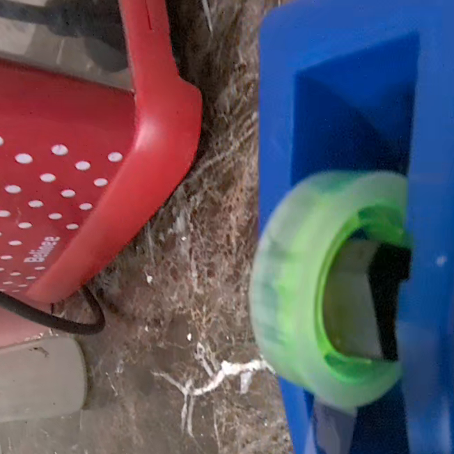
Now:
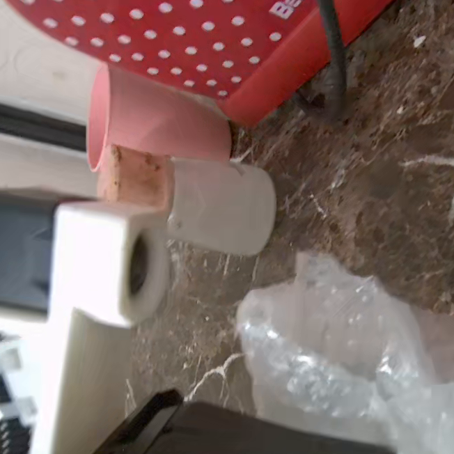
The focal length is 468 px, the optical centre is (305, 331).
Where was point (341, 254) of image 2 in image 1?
[129, 433]
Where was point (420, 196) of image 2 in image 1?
[165, 403]
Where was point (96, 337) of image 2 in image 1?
out of view
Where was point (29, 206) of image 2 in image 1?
out of view
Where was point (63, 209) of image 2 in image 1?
out of view
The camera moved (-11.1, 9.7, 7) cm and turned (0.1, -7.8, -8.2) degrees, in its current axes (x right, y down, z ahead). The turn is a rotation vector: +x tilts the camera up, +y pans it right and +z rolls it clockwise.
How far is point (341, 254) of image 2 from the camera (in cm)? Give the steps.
Match in image 1: (129, 433)
Lens distortion: small, but non-square pixels can throw off triangulation
Depth ~ 28.4 cm
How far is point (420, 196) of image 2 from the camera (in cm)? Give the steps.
Match in image 1: (165, 403)
Lens distortion: small, but non-square pixels can throw off triangulation
Depth ~ 23.5 cm
